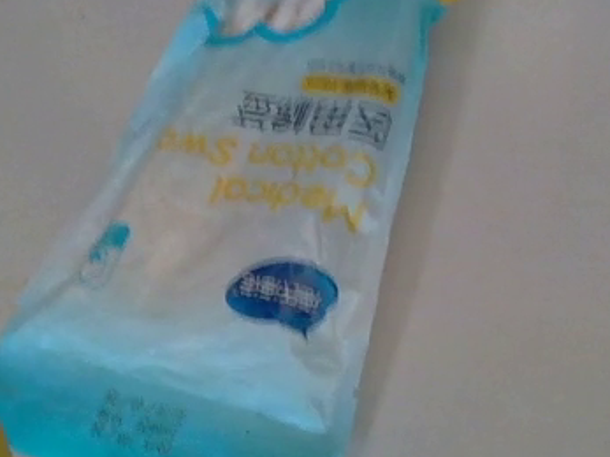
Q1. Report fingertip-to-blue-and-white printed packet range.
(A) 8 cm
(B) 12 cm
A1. (A) 8 cm

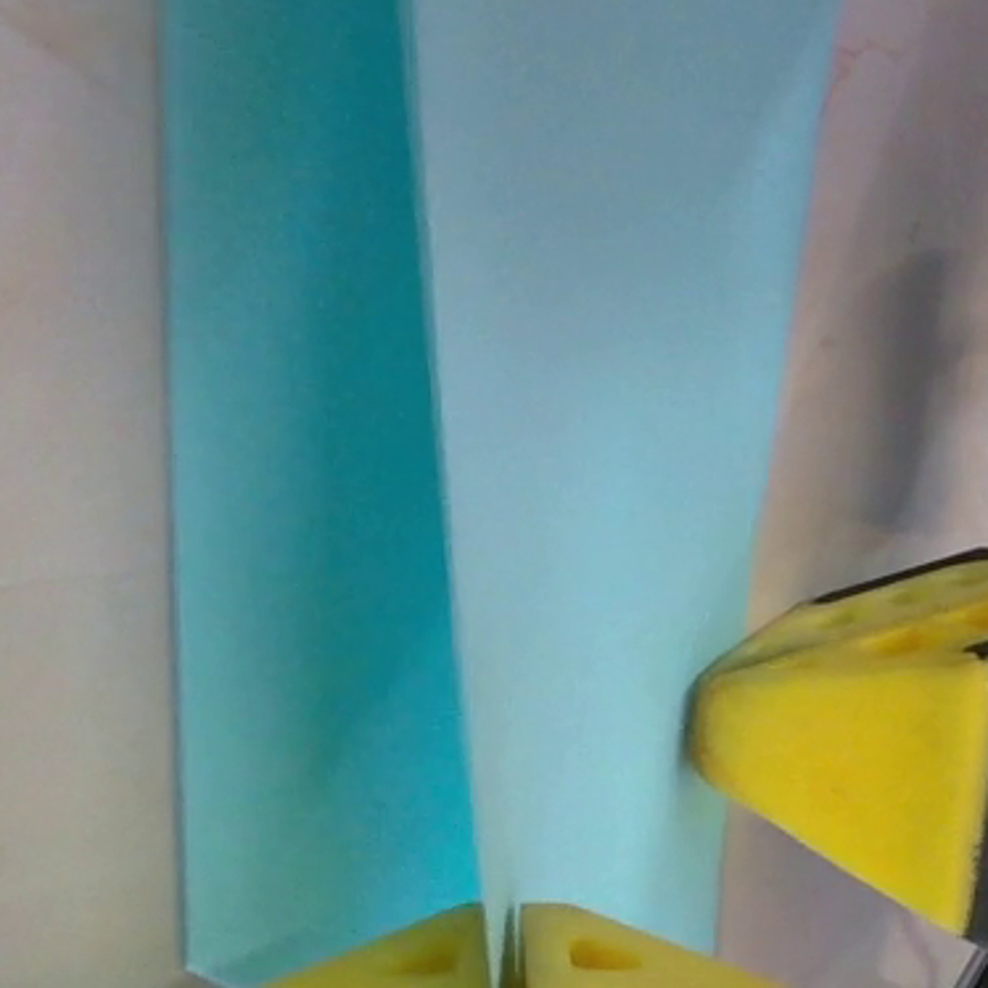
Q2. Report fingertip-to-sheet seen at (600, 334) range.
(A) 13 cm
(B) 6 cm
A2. (B) 6 cm

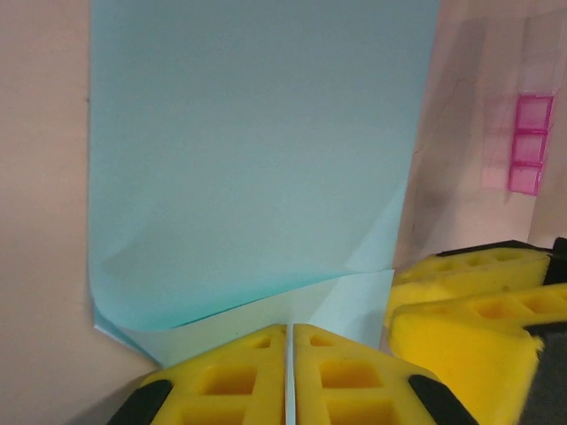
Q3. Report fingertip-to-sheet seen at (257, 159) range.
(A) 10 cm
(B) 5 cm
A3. (B) 5 cm

